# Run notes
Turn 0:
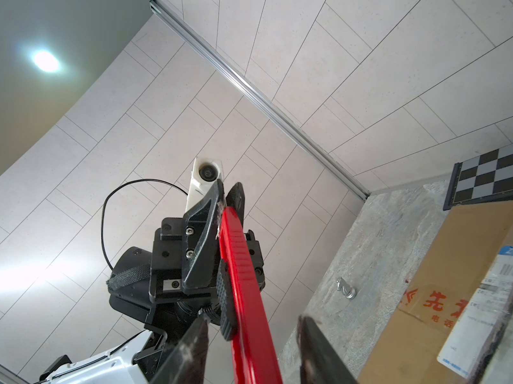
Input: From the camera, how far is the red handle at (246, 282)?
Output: 9.9 cm
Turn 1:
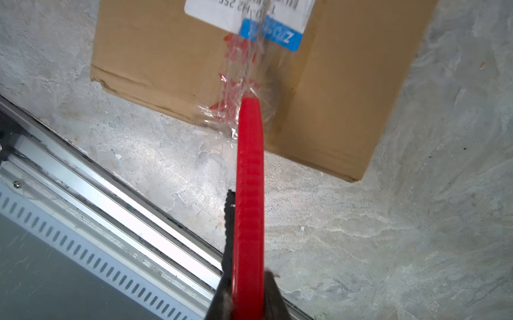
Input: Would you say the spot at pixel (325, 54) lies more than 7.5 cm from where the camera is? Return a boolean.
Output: true
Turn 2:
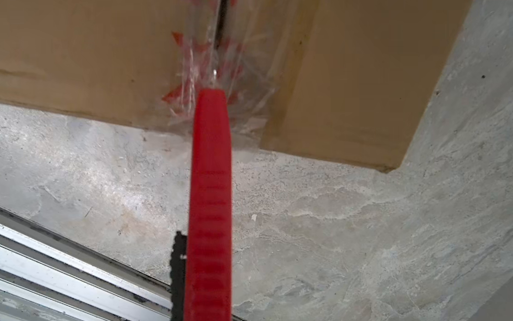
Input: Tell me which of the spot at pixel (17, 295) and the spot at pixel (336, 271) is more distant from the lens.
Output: the spot at pixel (336, 271)
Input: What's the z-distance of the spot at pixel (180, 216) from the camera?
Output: 27.0 cm
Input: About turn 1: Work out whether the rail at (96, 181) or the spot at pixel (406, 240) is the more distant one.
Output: the spot at pixel (406, 240)
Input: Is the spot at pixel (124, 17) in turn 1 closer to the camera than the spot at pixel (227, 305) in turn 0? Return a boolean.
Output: false
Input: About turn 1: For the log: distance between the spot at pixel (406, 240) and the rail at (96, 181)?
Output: 45.9 cm
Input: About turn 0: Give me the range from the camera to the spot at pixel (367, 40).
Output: 46.0 cm
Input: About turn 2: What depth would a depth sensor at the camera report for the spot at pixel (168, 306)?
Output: 29.1 cm
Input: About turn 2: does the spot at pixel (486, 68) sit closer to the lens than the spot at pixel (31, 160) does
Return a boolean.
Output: false
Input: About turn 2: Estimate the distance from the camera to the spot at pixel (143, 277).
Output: 27.9 cm
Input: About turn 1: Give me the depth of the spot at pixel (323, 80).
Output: 16.5 cm
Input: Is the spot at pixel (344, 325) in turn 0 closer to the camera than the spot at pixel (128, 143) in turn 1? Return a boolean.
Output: false
